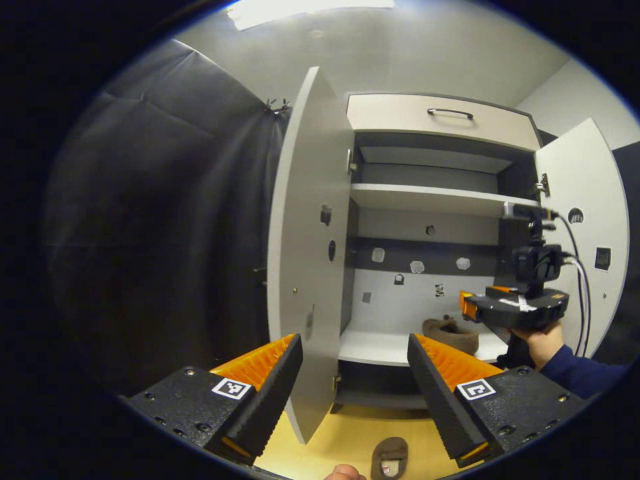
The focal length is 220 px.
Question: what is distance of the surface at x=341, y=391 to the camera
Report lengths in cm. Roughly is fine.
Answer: approx. 57 cm

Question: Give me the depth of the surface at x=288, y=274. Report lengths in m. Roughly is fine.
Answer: approx. 0.23 m

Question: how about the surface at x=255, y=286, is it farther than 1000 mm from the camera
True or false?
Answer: false

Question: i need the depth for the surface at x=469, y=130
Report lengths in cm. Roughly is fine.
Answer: approx. 35 cm

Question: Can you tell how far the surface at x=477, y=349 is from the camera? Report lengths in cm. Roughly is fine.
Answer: approx. 38 cm

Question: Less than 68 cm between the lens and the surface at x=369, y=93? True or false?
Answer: true

